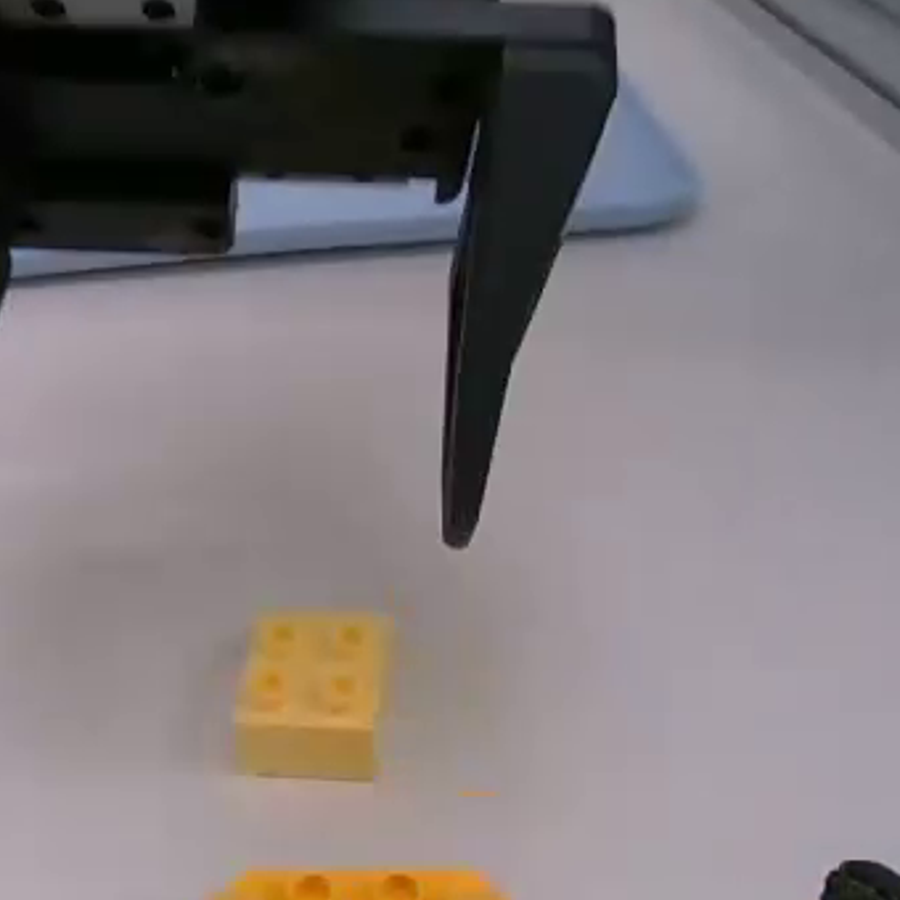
the loose block span across - 32 mm
